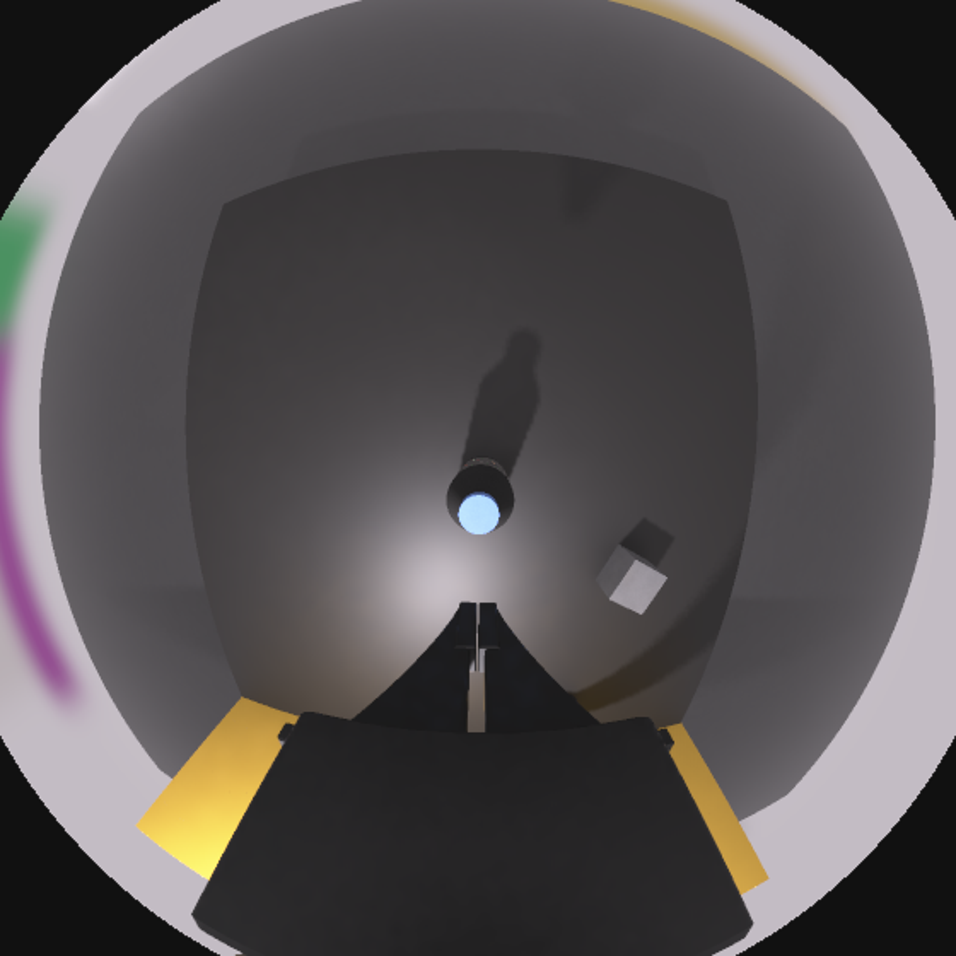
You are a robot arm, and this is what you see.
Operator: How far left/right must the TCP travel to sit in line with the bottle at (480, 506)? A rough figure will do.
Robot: Right by 1 mm.
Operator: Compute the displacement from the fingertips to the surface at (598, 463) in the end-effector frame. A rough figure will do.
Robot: Right by 152 mm, up by 32 mm, forward by 291 mm.
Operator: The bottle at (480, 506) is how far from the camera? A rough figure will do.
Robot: 248 mm.
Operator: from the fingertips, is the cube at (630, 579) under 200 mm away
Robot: No.
